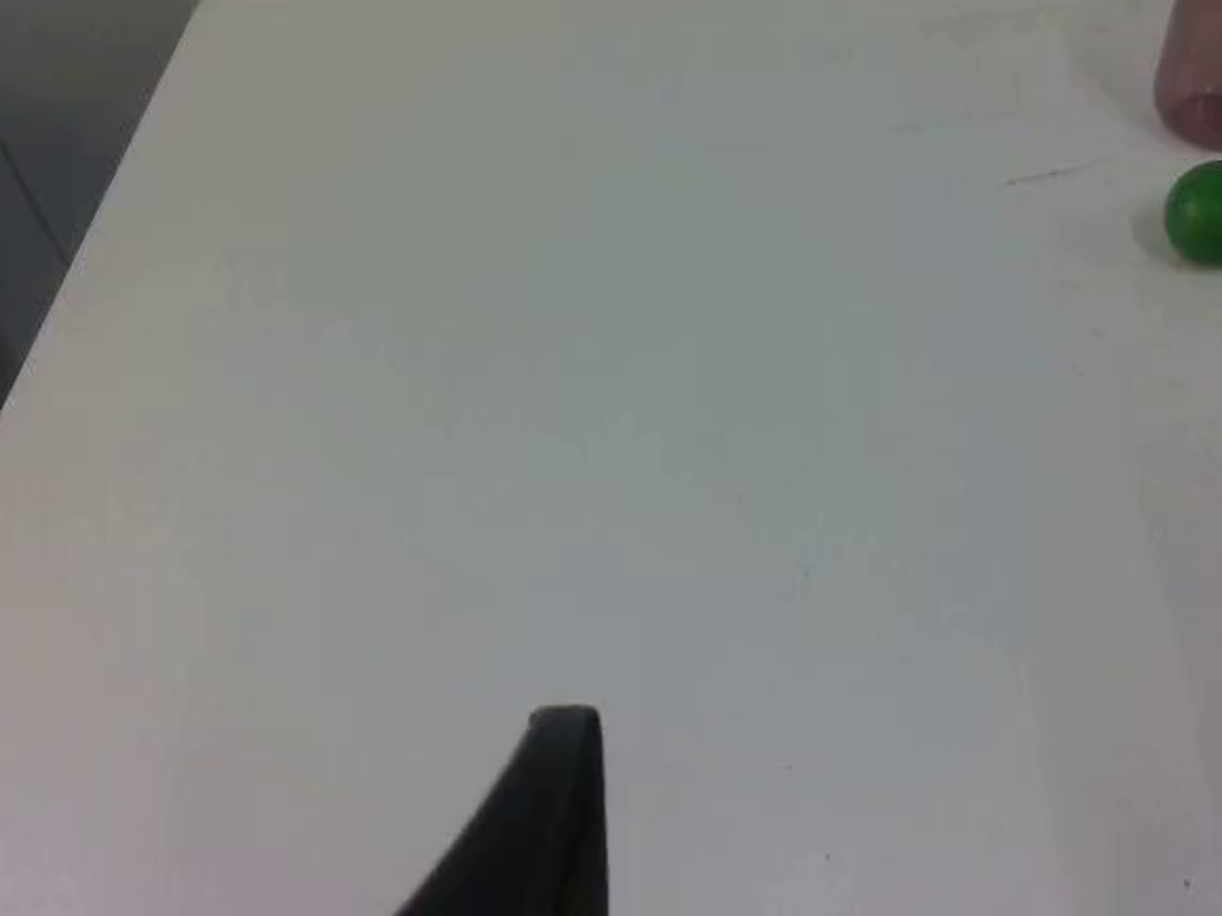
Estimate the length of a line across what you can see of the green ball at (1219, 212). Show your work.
Real size ≈ 4.7 cm
Edges: (1219, 161), (1219, 269)
Size in pixels = 269 - 161 = 108 px
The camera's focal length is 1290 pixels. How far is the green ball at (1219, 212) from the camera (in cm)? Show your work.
Distance from the camera = focal length · real size / size in pixels = 1290 · 4.7 / 108 = 56.1 cm
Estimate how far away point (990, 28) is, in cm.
72.4
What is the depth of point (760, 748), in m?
0.436
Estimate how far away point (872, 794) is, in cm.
42.3
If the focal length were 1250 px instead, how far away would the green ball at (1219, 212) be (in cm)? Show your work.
Distance from the camera = focal length · real size / size in pixels = 1250 · 4.7 / 108 = 54.4 cm
